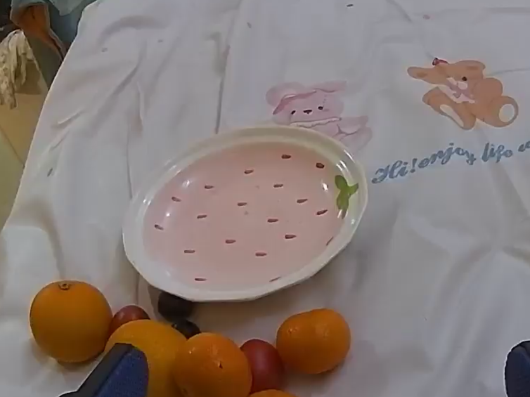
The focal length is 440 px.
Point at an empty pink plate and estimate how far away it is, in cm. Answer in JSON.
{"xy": [345, 234], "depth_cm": 29.9}
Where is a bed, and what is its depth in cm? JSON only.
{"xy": [486, 289], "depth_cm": 27.0}
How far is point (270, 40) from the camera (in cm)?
56.5
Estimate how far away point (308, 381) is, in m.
0.24
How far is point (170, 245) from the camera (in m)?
0.34
